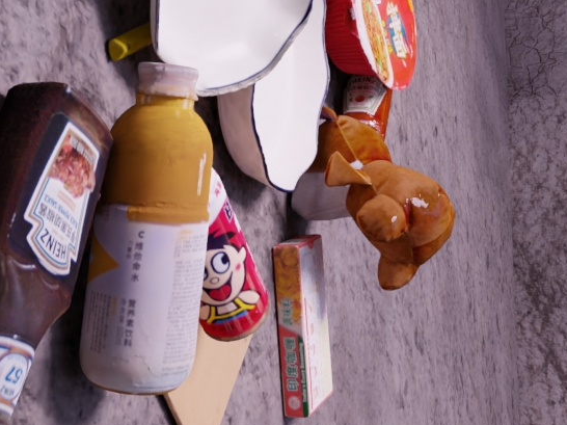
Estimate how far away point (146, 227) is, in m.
0.531
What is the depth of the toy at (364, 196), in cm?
92.5
